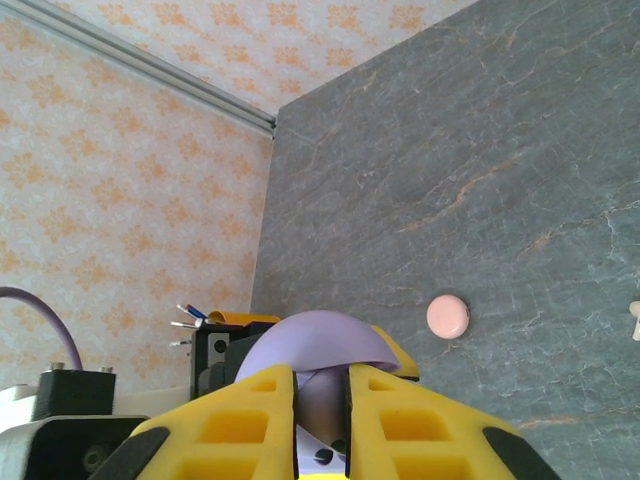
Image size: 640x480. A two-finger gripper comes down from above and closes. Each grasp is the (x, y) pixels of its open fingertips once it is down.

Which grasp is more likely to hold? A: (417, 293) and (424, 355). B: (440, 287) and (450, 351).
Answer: B

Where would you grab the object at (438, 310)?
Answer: [[448, 347], [455, 287]]

